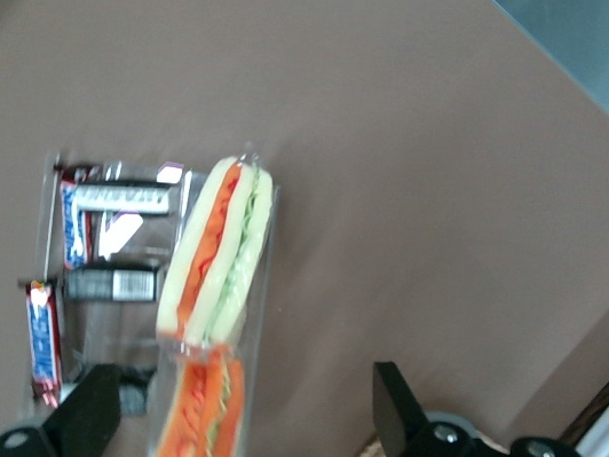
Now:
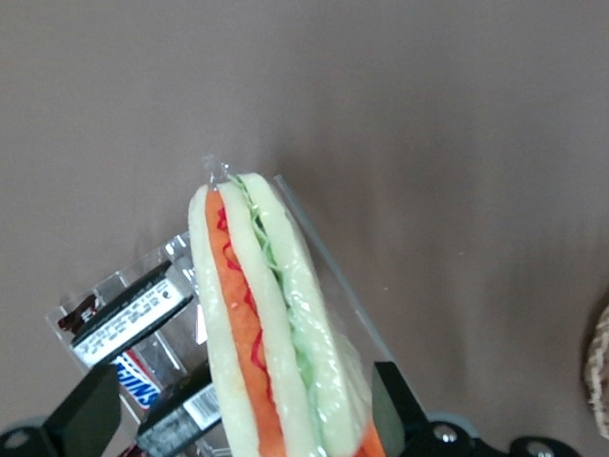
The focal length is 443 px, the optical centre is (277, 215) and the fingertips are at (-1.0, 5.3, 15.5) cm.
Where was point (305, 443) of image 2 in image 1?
[202, 322]
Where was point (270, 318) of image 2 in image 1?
[224, 254]
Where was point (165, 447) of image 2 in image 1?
[81, 292]
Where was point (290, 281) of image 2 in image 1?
[248, 243]
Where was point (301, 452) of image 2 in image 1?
[197, 325]
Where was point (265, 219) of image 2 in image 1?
[257, 202]
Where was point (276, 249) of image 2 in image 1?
[252, 222]
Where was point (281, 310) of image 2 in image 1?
[232, 254]
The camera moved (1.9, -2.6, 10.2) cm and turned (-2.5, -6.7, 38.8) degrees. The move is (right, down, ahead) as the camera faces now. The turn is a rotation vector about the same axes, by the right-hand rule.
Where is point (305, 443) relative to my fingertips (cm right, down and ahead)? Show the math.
In image 1: (202, 322)
Lens distortion: small
Corrected for the turn = (202, 322) rotated by (2.5, 6.7, -38.8) degrees = (327, 309)
Parallax in y = 309 − 443 = -134 px
Pixels from centre = 309 − 215 = 94 px
Depth = (focal length × move down − pixels from centre × move ahead) / parallax = (443 × (-2.6) − 94 × 10.2) / (-134) = (-1151.8 − 958.8) / (-134) = -2110.6 / (-134) = 15.8 cm
Right of the camera = (x − centre x) × depth / focal length = (305 − 277) × 15.8 / 443 = 1.0 cm
Down from the camera = (y − centre y) × depth / focal length = (443 − 215) × 15.8 / 443 = 8.1 cm
Offset = (right, down, depth) − fingertips = (1.0, 8.1, 15.8) − (-1.0, 5.3, 15.5) = (2.0, 2.8, 0.3) cm
Between the fingers? no
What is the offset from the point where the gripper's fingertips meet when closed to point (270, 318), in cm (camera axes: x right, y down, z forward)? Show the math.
In image 1: (224, 254)
Lens distortion: small
Corrected for the turn = (224, 254) rotated by (2.5, 6.7, -38.8) degrees = (302, 243)
Parallax in y = 243 − 318 = -75 px
Pixels from centre = 243 − 215 = 28 px
Depth = (focal length × move down − pixels from centre × move ahead) / parallax = (443 × (-2.6) − 28 × 10.2) / (-75) = (-1151.8 − 285.6) / (-75) = -1437.4 / (-75) = 19.2 cm
Right of the camera = (x − centre x) × depth / focal length = (270 − 277) × 19.2 / 443 = -0.3 cm
Down from the camera = (y − centre y) × depth / focal length = (318 − 215) × 19.2 / 443 = 4.5 cm
Offset = (right, down, depth) − fingertips = (-0.3, 4.5, 19.2) − (-1.0, 5.3, 15.5) = (0.7, -0.8, 3.7) cm
Between the fingers? no
